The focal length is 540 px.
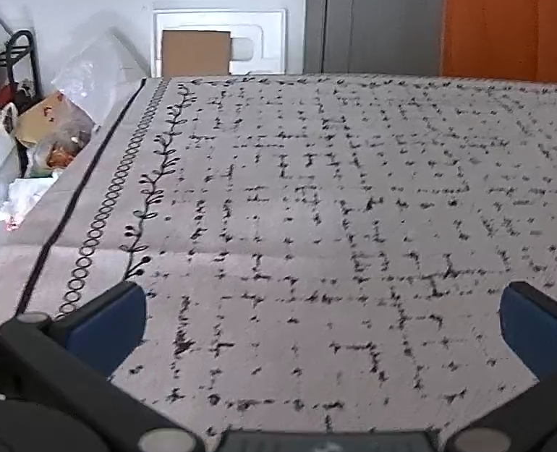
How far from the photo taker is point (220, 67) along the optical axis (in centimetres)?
181.8

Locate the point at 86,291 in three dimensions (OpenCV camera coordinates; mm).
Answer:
(-127, 45, 339)

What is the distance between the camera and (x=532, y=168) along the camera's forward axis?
0.47m

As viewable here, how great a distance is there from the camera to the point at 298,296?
34.3 cm

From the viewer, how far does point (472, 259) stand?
0.37m

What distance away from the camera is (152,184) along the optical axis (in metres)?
0.45

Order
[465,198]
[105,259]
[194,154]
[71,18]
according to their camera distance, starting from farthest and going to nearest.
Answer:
[71,18] > [194,154] > [465,198] > [105,259]

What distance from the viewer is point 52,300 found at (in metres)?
0.33

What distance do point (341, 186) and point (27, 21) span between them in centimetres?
180.0

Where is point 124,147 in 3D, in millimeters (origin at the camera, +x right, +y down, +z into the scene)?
(-150, -72, 501)

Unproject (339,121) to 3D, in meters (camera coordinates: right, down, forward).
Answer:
(0.064, -0.110, 0.555)

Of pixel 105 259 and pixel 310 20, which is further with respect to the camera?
pixel 310 20

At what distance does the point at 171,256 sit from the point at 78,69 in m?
1.53

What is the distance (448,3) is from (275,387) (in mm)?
765

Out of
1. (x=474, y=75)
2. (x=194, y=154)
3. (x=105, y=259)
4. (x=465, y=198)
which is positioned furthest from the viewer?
(x=474, y=75)

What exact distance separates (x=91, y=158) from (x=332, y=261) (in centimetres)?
25.6

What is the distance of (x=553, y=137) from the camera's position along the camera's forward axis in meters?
0.53

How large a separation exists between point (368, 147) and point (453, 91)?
212mm

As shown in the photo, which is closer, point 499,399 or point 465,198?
point 499,399

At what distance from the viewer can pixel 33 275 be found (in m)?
0.34

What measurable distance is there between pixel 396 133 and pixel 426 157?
59 mm

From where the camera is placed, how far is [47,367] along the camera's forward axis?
0.259 ft

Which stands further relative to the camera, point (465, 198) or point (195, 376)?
point (465, 198)
